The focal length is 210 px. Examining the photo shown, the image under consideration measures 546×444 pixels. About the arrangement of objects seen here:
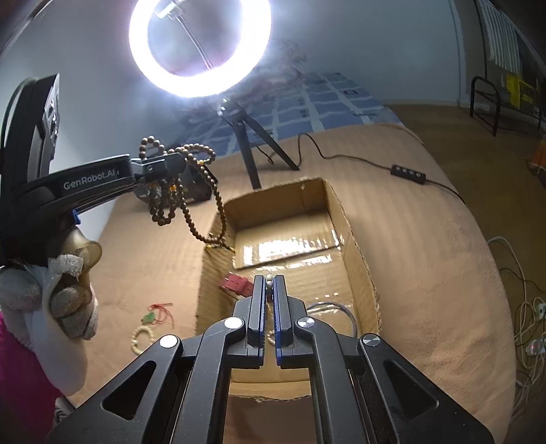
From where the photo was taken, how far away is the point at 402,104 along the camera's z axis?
3.960 feet

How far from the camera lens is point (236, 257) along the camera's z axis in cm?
31.0

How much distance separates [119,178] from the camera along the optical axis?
0.10 metres

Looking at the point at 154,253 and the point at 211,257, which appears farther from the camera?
the point at 154,253

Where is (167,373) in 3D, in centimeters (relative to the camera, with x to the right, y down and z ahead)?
(-3.0, 4.3, 4.6)

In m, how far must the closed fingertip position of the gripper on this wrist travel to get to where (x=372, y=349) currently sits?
0.08

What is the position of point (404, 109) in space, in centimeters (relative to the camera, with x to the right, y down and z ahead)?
(102.2, -88.3, 114.6)

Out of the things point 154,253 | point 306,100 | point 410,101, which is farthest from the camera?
point 410,101

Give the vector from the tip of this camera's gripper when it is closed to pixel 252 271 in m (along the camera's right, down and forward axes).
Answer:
(-0.024, 0.025, 0.157)

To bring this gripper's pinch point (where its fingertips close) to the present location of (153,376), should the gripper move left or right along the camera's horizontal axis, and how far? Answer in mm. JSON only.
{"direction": "left", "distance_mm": 35}

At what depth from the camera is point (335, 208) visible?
10.32 inches

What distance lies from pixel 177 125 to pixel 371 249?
1.19m

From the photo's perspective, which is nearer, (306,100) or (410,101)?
(306,100)

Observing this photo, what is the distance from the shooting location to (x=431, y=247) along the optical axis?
22.1 centimetres

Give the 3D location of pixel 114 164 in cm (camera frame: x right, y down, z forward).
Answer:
(-8.7, -3.5, 9.0)

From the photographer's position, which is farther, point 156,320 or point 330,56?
point 330,56

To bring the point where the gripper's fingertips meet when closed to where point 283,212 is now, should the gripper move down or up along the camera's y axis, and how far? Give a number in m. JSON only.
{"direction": "up", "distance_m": 0.059}

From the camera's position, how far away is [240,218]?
1.094 feet

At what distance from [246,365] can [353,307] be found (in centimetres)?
18.3

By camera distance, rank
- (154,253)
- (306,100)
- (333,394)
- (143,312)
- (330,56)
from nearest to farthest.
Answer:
(333,394) → (143,312) → (154,253) → (306,100) → (330,56)

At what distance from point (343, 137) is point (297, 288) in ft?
1.27

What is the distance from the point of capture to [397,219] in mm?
267

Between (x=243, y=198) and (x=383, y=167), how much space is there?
268 mm

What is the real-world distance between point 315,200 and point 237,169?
0.26 m

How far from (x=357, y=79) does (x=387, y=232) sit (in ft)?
4.88

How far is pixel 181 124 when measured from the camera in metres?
1.06

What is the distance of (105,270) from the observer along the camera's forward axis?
419 millimetres
